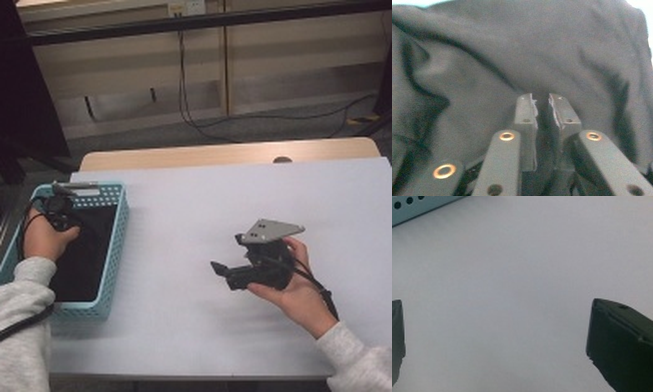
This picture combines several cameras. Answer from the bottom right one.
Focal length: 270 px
Q1. From this vantage point, how far off is the surface at (x=482, y=349) (cm)?
A1. 18.9 cm

Q2. From this vantage point, how far off is the surface at (x=532, y=232) (cm)?
A2. 29.3 cm

Q3. From this vantage point, how far off is the surface at (x=629, y=347) (cm)?
A3. 8.4 cm

Q4. From this vantage point, how far off is the surface at (x=481, y=386) (cm)?
A4. 17.1 cm

Q5. From this vantage point, how far off is the surface at (x=497, y=316) (cm)?
A5. 21.1 cm

